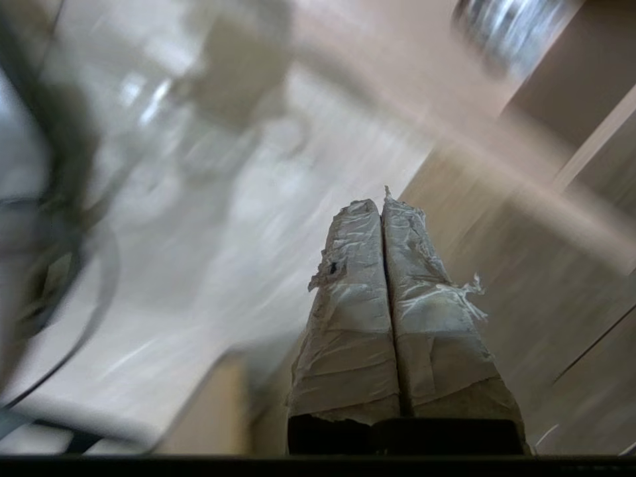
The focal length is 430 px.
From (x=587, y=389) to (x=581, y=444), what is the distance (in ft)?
0.16

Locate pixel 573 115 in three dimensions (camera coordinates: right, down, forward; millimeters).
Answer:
(219, -105, 348)

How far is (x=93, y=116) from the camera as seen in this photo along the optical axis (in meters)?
0.62

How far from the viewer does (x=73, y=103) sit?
60.9 centimetres

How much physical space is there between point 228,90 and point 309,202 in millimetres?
227

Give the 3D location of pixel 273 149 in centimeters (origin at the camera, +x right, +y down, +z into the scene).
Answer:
(-6.8, -13.9, 66.7)

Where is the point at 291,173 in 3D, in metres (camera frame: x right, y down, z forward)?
(-0.043, -0.106, 0.698)

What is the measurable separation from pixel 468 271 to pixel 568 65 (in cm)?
29.8

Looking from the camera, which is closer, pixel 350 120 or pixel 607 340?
pixel 607 340

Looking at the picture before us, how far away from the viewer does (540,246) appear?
1.594 feet

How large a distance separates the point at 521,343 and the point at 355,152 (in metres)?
0.40

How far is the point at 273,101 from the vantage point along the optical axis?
0.64 meters

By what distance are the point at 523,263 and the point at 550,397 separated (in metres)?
0.16

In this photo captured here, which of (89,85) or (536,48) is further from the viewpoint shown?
(89,85)

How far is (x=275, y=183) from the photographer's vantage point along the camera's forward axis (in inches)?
27.57

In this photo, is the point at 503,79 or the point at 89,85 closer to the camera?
the point at 503,79

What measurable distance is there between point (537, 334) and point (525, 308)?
37 mm

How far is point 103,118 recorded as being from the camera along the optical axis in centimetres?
62.9

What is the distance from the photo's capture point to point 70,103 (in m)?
0.61

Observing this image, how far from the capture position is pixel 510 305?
494mm

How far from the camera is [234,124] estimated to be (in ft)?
2.09
